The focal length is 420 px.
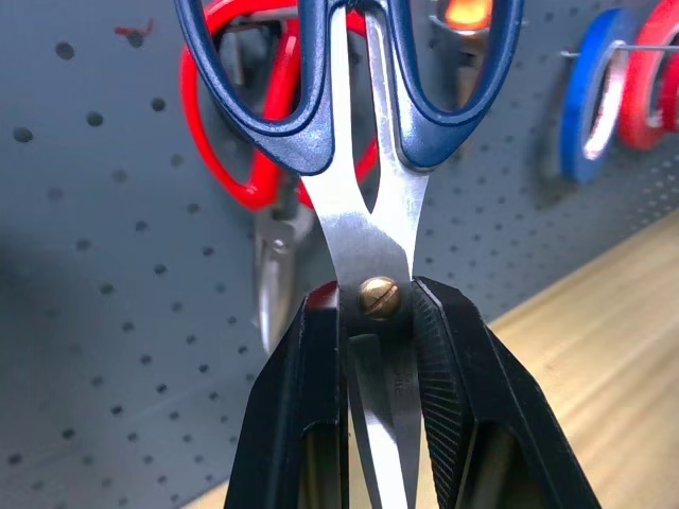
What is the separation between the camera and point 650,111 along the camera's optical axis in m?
0.326

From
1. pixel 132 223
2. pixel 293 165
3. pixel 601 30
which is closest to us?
pixel 293 165

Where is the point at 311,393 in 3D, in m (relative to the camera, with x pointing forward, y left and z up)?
(0.064, 0.004, -0.021)

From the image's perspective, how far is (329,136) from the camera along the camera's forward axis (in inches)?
3.35

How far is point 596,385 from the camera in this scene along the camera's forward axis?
0.328 metres

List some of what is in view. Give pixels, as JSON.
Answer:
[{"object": "blue-handled scissors", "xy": [366, 159]}]

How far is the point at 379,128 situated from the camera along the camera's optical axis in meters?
0.088

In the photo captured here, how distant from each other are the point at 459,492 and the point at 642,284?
1.483ft

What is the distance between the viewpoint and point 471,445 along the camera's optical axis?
0.063 meters

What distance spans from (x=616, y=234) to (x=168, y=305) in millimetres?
463

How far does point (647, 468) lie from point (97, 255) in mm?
358

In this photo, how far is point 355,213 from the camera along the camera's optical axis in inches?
3.52

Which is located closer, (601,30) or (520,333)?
(601,30)

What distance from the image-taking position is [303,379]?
2.63 inches

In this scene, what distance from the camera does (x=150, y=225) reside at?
193 mm

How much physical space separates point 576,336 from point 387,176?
1.167 feet

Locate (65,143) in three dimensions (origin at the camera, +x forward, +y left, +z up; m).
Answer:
(0.164, 0.109, 0.045)

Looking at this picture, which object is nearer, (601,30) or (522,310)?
(601,30)
